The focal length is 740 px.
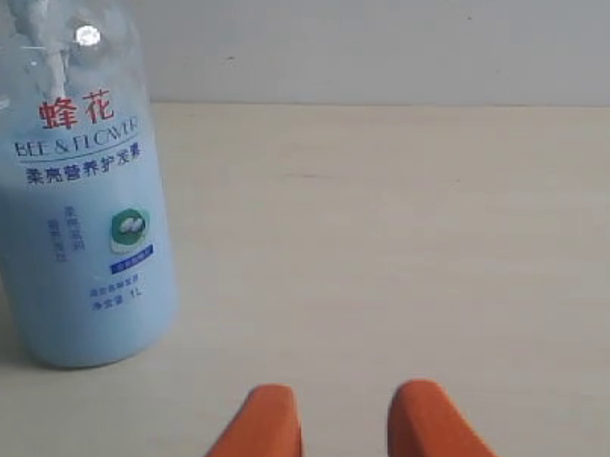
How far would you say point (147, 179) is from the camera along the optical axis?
1.202 feet

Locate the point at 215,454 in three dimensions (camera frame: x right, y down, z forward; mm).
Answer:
(-11, 28, 93)

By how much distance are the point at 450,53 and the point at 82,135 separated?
1.315 feet

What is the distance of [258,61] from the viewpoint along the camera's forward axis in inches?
26.18

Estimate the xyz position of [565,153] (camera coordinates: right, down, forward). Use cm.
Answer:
(20.7, -5.9, 58.6)

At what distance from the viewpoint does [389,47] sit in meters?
0.647

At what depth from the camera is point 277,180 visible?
1.834 feet

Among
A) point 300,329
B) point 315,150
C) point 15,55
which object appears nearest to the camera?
point 15,55

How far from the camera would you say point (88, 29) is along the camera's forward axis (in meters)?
0.327

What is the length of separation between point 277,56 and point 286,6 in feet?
0.147

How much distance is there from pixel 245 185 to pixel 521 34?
0.274 m

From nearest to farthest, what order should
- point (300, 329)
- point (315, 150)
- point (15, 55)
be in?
point (15, 55) < point (300, 329) < point (315, 150)

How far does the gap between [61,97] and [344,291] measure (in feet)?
0.647

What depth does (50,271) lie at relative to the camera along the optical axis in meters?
0.360

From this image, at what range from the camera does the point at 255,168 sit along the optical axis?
0.576 metres

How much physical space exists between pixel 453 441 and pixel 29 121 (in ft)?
0.895

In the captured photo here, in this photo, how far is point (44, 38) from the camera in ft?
1.044

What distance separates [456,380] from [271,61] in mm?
381

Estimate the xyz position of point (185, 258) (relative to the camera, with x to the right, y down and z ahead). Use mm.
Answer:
(-75, 19, 475)

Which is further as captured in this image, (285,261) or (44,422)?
(285,261)

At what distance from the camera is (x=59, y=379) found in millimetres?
386

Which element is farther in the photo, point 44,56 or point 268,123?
point 268,123

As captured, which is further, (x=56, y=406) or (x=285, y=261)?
(x=285, y=261)
